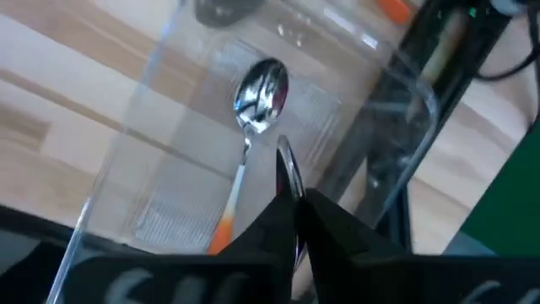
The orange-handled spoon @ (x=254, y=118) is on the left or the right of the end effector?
left
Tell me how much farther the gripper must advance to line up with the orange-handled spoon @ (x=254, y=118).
about 13.2 centimetres
